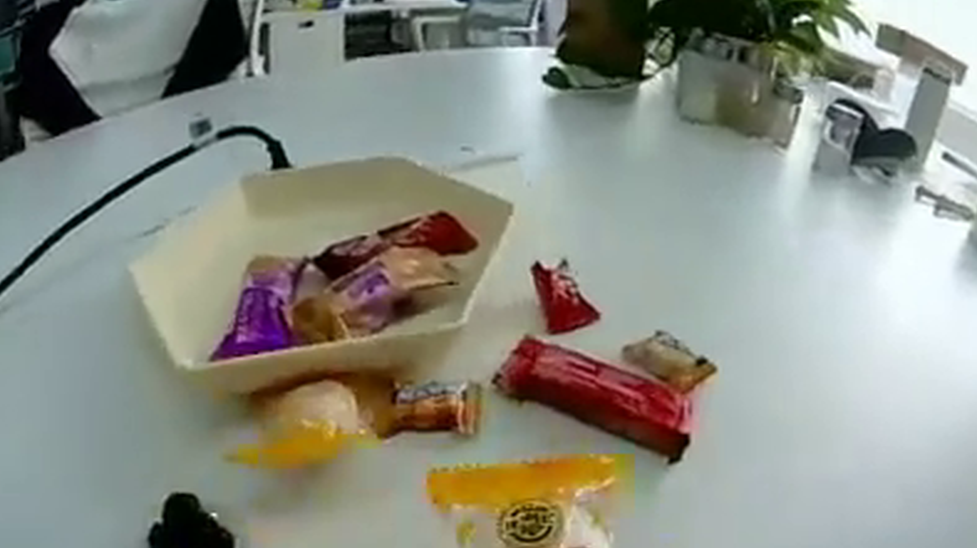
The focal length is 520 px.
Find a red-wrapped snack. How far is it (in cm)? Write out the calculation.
Location: (598, 393)
Endpoints: (510, 359), (687, 429)
Apparent span = √((687 − 510)² + (429 − 359)²) = 190 px
Real span ≈ 7.9 cm
Distance = focal length × real span ÷ apparent span = 520 × 7.9 ÷ 190 = 21.6 cm
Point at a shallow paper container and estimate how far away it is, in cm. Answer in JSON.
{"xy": [296, 212], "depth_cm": 30.7}
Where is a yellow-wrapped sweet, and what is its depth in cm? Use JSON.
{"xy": [526, 517], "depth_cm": 11.0}
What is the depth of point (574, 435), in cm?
20.7
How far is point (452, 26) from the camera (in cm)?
228.2
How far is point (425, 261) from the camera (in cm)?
24.9
